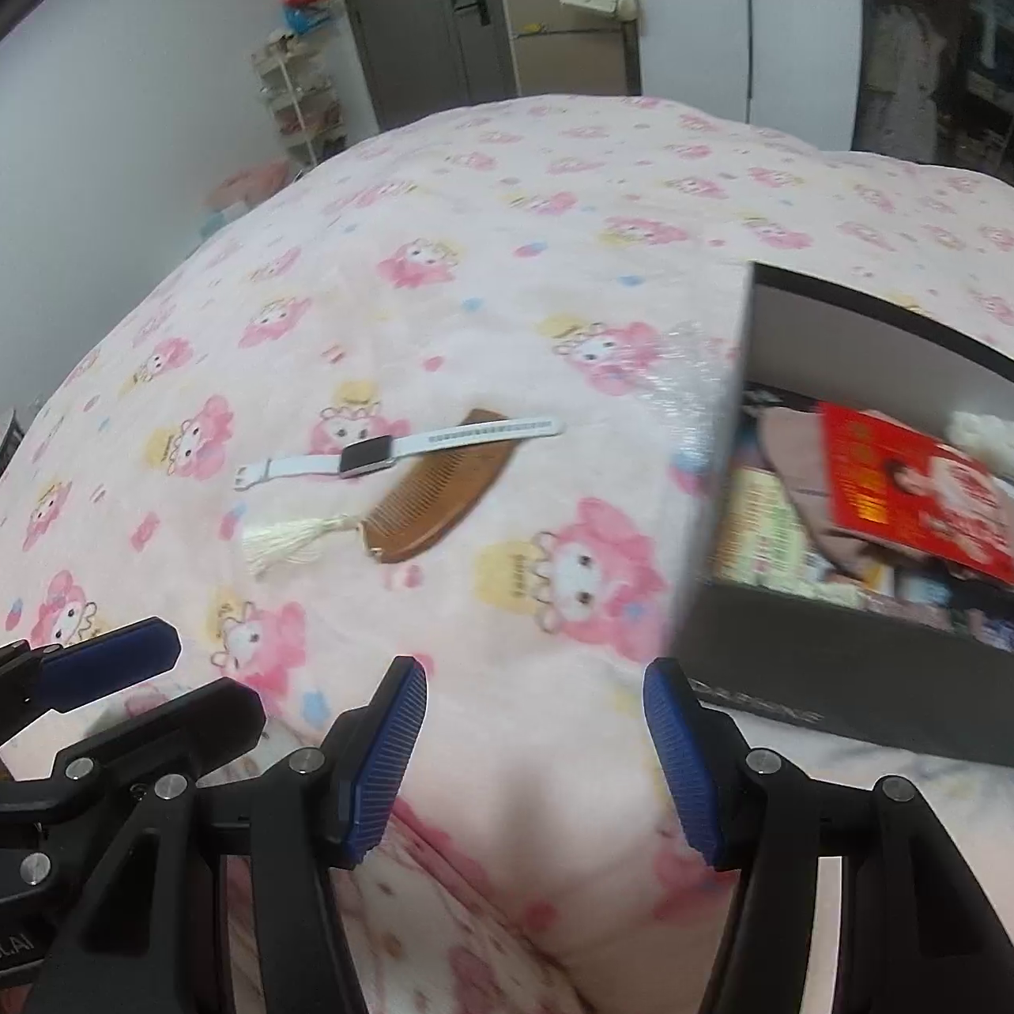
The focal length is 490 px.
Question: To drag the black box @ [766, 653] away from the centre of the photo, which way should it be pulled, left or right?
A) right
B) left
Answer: A)

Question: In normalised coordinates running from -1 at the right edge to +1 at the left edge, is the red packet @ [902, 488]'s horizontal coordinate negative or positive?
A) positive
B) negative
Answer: B)

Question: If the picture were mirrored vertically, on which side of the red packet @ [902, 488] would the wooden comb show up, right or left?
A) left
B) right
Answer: A)

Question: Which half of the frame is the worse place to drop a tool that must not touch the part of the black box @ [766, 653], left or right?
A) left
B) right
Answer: B)

